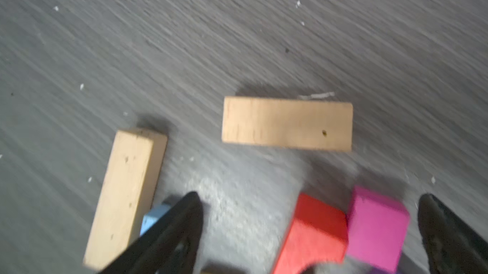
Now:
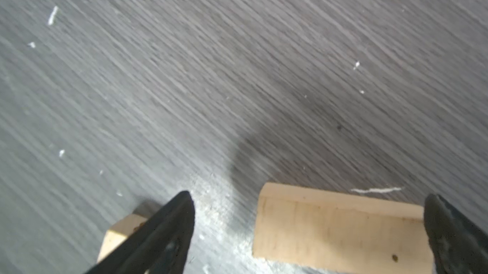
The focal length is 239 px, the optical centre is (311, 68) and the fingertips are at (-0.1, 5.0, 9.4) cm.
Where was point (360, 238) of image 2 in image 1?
[298, 121]
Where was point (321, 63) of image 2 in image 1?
[271, 4]
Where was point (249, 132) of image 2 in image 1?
[220, 60]
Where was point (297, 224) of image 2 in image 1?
[253, 115]
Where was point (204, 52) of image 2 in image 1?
[183, 3]
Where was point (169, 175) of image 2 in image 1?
[162, 96]
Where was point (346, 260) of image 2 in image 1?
[289, 137]
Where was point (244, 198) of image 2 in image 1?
[217, 109]
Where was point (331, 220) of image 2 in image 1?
[277, 110]
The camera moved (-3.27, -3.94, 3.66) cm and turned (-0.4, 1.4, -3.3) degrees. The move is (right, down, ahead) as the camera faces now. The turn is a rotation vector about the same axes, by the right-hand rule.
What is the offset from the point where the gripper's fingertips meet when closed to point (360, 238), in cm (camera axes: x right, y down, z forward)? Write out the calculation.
In image 1: (298, 121)
Lens distortion: small
Corrected for the turn = (298, 121) rotated by (0.4, -1.4, 3.3) degrees = (289, 118)
Parallax in y = 118 - 238 = -120 px
Pixels from centre = 118 - 68 = 50 px
Depth = (focal length · move down - pixels from centre · move ahead) / parallax = (239 · (-3.94) - 50 · 3.66) / (-120) = (-941.66 - 183) / (-120) = -1124.66 / (-120) = 9.4 cm
Right of the camera ≈ 1.9 cm
Down from the camera ≈ 6.3 cm
Offset = (right, down, depth) - fingertips = (1.9, 6.3, 9.4) - (-0.1, 5.0, 9.4) = (2.0, 1.3, 0.0) cm
Would closing now pinch that exact spot? maybe
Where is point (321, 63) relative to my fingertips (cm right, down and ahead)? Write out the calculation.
In image 1: (271, 4)
Lens distortion: small
Corrected for the turn = (271, 4) rotated by (0.4, -1.4, 3.3) degrees = (269, 0)
Parallax in y = 0 - 63 = -63 px
Pixels from centre = 0 - 68 = -68 px
Depth = (focal length · move down - pixels from centre · move ahead) / parallax = (239 · (-3.94) - (-68) · 3.66) / (-63) = (-941.66 - (-248.88)) / (-63) = -692.78 / (-63) = 11.0 cm
Right of the camera = (x - centre x) · depth / focal length = (321 - 311) · 11.0 / 239 = 0.5 cm
Down from the camera = (y - centre y) · depth / focal length = (63 - 68) · 11.0 / 239 = -0.2 cm
Offset = (right, down, depth) - fingertips = (0.5, -0.2, 11.0) - (-0.1, 5.0, 9.4) = (0.6, -5.2, 1.6) cm
Would closing now pinch that exact spot? no
